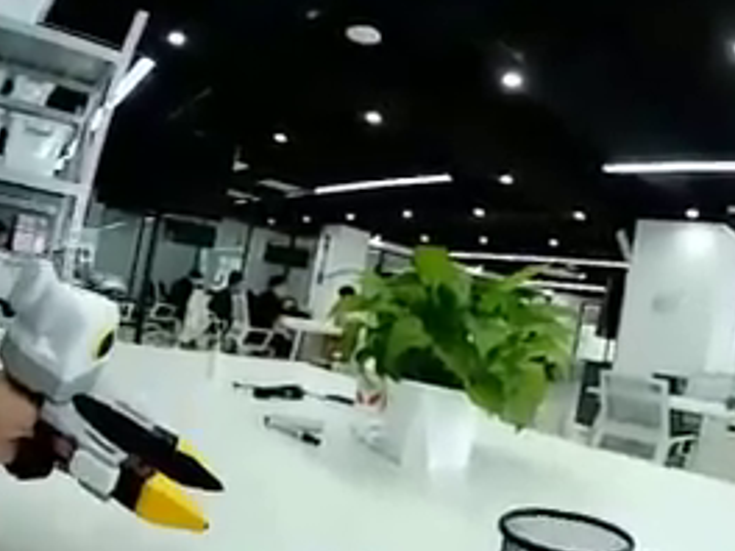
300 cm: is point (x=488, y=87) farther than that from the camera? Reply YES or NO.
YES
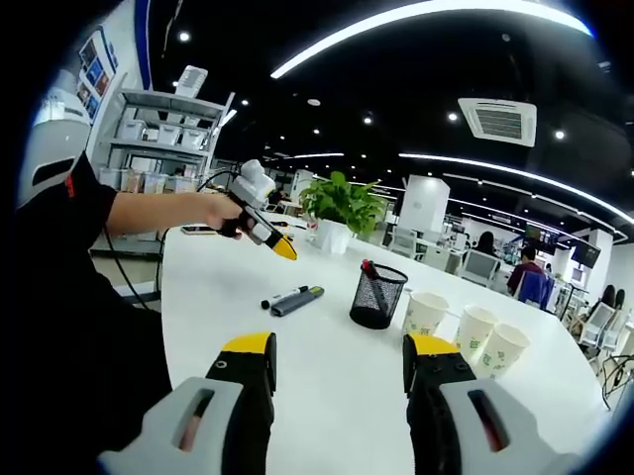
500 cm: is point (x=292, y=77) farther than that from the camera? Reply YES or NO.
NO
